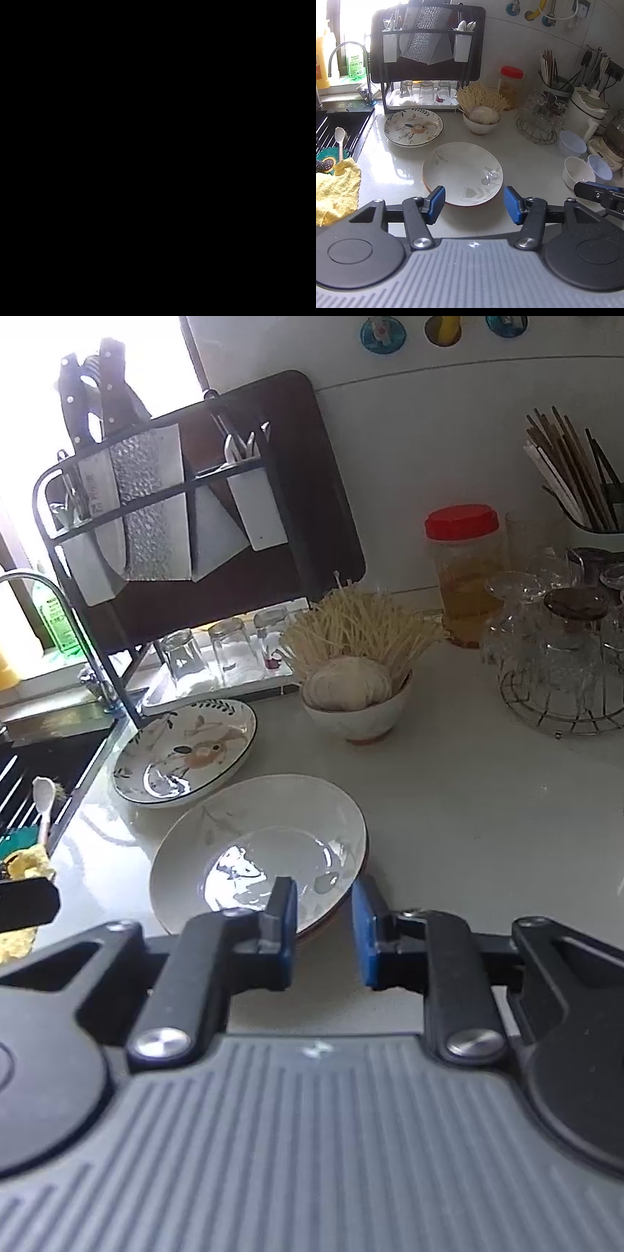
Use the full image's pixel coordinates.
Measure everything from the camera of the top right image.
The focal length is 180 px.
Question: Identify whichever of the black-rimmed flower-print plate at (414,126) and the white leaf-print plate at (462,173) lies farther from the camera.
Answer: My answer is the black-rimmed flower-print plate.

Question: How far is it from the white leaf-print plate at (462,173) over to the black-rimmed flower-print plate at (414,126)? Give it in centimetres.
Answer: Roughly 22.6 centimeters in a straight line.

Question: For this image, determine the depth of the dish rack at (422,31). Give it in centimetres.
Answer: It's about 40.4 centimeters away.

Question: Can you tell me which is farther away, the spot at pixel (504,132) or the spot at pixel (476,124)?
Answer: My answer is the spot at pixel (504,132).

